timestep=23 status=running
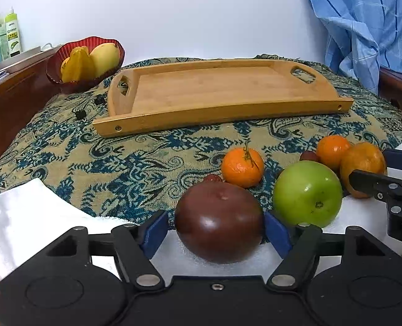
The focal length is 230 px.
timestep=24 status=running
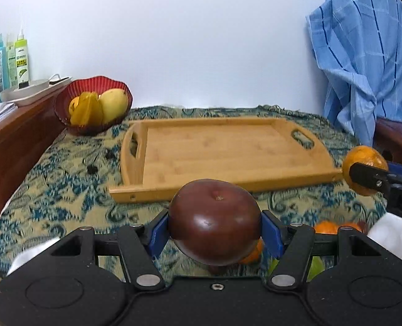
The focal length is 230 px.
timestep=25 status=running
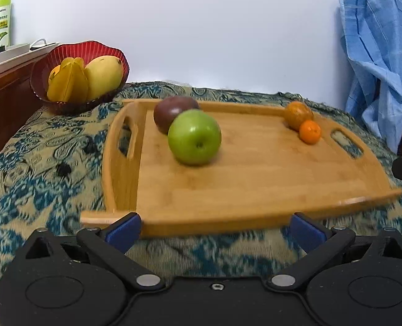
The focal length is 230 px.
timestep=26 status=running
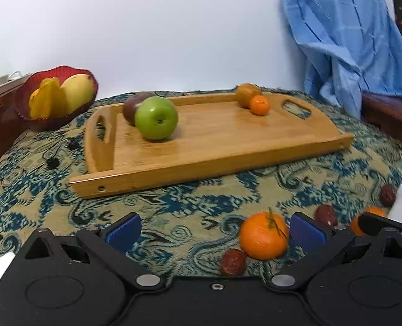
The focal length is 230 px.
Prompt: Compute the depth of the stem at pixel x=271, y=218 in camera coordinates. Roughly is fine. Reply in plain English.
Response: The distance from the camera to the stem at pixel x=271, y=218 is 17 centimetres.

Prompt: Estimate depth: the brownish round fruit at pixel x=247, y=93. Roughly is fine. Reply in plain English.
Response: Judging by eye, the brownish round fruit at pixel x=247, y=93 is 41 centimetres from the camera.

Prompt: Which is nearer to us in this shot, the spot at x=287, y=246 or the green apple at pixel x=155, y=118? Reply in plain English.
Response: Of the spot at x=287, y=246 and the green apple at pixel x=155, y=118, the shallower in depth is the spot at x=287, y=246.

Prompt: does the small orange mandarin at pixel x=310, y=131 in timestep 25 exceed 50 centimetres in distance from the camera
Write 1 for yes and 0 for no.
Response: 0

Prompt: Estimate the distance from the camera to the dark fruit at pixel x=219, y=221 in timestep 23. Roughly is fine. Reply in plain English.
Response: The camera is separated from the dark fruit at pixel x=219, y=221 in timestep 23 by 13 centimetres.

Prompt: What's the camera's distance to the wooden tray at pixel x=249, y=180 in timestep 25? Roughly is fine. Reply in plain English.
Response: Seen from the camera, the wooden tray at pixel x=249, y=180 in timestep 25 lies at a depth of 25 centimetres.

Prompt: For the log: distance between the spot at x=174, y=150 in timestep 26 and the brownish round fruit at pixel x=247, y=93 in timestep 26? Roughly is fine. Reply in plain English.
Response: The spot at x=174, y=150 in timestep 26 and the brownish round fruit at pixel x=247, y=93 in timestep 26 are 20 centimetres apart.

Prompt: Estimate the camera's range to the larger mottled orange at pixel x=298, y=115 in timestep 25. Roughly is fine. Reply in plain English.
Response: From the lens, the larger mottled orange at pixel x=298, y=115 in timestep 25 is about 34 centimetres away.

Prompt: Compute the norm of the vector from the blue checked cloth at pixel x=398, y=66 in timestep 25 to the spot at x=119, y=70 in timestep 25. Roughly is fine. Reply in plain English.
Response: The Euclidean distance from the blue checked cloth at pixel x=398, y=66 in timestep 25 to the spot at x=119, y=70 in timestep 25 measures 76 centimetres.

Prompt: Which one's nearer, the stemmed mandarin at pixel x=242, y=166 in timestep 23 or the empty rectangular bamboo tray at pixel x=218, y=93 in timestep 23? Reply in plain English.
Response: Of the stemmed mandarin at pixel x=242, y=166 in timestep 23 and the empty rectangular bamboo tray at pixel x=218, y=93 in timestep 23, the shallower in depth is the stemmed mandarin.

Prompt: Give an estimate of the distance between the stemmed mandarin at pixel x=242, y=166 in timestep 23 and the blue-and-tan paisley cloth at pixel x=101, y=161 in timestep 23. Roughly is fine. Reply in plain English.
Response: The real-world distance between the stemmed mandarin at pixel x=242, y=166 in timestep 23 and the blue-and-tan paisley cloth at pixel x=101, y=161 in timestep 23 is approximately 15 centimetres.

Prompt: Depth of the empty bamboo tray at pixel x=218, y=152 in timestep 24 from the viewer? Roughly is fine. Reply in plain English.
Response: In camera coordinates, the empty bamboo tray at pixel x=218, y=152 in timestep 24 has a depth of 42 centimetres.

